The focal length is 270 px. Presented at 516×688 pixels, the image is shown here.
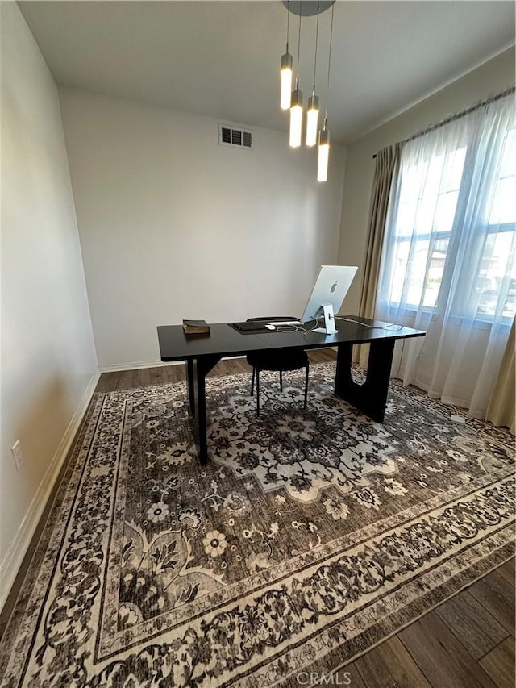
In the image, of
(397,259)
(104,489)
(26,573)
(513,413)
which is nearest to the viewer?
(26,573)

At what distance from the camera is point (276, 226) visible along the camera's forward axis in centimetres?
362

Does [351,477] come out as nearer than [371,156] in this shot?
Yes

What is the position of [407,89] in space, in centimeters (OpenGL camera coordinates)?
(140, 237, -252)

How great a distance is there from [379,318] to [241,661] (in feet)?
10.3

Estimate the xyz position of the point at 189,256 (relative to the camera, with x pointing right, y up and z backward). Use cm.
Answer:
(-83, 106, -330)

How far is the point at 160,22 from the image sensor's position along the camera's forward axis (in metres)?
1.84

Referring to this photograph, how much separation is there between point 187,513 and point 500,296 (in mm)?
2707

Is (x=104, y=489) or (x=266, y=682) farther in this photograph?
(x=104, y=489)

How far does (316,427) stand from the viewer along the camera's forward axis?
7.22 feet

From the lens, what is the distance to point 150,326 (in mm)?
3316

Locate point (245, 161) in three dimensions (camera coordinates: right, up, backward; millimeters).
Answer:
(-152, 2216, -3285)

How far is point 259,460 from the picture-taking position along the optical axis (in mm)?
1817

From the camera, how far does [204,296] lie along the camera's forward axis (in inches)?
137

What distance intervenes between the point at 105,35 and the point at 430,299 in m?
3.43

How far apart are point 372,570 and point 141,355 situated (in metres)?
3.06

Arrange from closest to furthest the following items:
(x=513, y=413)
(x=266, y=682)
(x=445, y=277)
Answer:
(x=266, y=682), (x=513, y=413), (x=445, y=277)

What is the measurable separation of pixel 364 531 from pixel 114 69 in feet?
12.5

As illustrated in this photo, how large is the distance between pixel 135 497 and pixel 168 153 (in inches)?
130

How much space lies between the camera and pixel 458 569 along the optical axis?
1.18 m

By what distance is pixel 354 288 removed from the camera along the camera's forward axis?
379cm

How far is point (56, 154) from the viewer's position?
2326 millimetres

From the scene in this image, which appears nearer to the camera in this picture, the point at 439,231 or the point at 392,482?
the point at 392,482
